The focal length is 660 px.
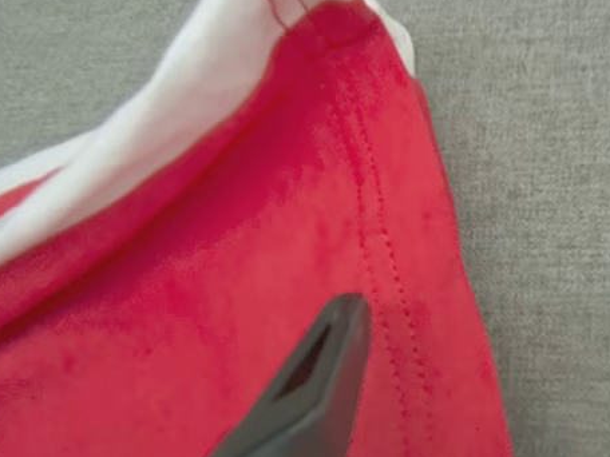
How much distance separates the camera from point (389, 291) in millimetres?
124

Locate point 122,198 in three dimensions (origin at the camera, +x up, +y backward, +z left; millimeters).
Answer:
(6, -143, 35)

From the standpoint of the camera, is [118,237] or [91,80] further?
[91,80]

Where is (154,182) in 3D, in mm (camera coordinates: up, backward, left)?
(9, -142, 29)

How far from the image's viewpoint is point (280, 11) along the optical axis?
129mm

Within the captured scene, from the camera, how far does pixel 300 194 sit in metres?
0.139

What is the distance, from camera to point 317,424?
0.082 m

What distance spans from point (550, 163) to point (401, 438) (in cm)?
6.4

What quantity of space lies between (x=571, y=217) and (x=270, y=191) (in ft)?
0.202

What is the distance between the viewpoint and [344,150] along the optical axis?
0.451 feet

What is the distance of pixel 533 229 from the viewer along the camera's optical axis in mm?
128

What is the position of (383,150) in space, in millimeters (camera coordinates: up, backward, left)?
(16, -134, -16)

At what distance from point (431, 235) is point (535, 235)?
22 mm

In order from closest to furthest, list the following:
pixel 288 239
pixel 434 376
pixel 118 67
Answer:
pixel 434 376
pixel 288 239
pixel 118 67

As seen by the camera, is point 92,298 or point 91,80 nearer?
point 92,298

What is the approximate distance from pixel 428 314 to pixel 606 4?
0.087m

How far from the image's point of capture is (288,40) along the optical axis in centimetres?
13.3

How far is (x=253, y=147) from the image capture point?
0.468 ft

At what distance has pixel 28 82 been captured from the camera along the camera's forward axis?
20.6 cm

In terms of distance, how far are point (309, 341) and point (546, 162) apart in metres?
0.069

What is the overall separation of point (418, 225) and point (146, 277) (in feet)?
0.189

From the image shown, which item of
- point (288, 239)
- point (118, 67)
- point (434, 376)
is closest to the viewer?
point (434, 376)
